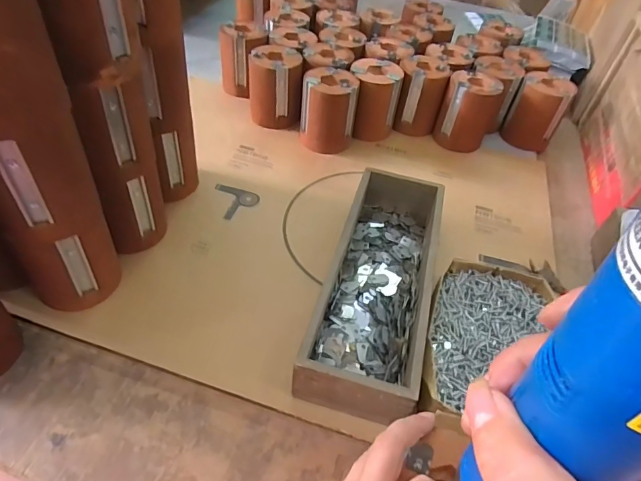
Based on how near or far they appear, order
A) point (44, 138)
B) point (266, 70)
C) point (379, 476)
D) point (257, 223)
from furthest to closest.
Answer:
point (266, 70) → point (257, 223) → point (44, 138) → point (379, 476)

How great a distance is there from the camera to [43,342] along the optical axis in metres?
0.42

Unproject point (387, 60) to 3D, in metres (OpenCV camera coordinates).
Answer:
(0.102, -0.274, 0.650)

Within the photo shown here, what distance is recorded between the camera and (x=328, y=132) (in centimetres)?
61.0

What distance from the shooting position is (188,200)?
1.809ft

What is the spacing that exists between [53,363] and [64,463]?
9.7cm

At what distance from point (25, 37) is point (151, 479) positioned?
33.0 cm

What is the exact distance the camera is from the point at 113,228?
43.5 cm

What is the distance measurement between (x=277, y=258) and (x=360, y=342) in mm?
150

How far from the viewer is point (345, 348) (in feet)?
1.30

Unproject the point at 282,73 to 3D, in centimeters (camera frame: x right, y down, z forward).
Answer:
(-5.5, -24.1, 61.6)

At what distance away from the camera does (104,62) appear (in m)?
0.34

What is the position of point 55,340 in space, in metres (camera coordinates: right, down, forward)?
(-0.261, 0.098, 0.421)

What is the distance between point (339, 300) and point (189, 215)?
22.8cm

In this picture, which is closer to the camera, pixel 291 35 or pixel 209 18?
pixel 291 35

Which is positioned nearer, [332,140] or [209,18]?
[332,140]

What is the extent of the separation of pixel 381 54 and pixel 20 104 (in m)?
0.53

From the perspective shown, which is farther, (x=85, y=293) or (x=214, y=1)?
(x=214, y=1)

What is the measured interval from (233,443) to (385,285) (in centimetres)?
21.0

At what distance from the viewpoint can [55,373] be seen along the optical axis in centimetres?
39.9

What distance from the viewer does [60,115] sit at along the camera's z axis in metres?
0.31

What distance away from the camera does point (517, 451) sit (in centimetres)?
12.1

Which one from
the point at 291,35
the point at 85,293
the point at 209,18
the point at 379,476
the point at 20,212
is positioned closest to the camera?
the point at 379,476
